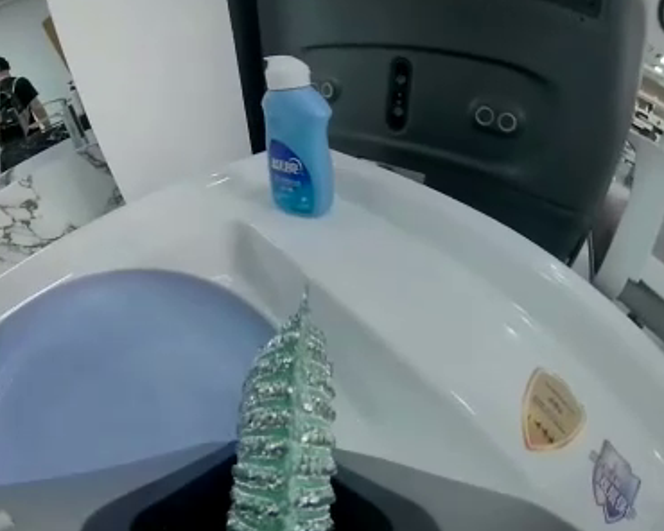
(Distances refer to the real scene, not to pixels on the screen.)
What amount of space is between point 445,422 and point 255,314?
0.124 meters

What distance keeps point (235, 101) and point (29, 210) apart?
0.554 meters

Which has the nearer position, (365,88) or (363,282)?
(363,282)

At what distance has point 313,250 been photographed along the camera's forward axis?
0.626 ft

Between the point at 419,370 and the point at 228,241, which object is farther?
the point at 228,241

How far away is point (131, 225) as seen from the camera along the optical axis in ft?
0.644

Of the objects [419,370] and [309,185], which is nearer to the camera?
[419,370]

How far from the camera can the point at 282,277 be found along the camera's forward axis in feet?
0.624

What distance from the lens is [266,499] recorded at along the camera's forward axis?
0.183 feet

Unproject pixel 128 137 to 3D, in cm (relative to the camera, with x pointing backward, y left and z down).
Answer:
(-31.0, 27.9, -19.8)

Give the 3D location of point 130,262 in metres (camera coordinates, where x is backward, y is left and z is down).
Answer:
(-0.176, 0.156, -0.007)

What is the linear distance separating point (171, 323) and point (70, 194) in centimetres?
63.3

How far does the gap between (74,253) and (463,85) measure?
0.424 meters

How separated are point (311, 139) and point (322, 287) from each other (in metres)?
0.100

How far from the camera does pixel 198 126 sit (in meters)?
0.379

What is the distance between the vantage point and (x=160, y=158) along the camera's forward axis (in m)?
0.360

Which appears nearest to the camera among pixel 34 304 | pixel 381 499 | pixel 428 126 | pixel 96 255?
pixel 381 499

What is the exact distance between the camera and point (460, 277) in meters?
0.165

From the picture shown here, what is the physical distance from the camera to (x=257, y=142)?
1.594 ft

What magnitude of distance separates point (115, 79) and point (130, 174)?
141 mm

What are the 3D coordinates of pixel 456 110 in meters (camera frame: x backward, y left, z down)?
(-0.298, -0.148, -0.180)

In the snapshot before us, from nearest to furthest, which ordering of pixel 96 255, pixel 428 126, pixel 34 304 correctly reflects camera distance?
1. pixel 34 304
2. pixel 96 255
3. pixel 428 126

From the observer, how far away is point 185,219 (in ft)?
0.695
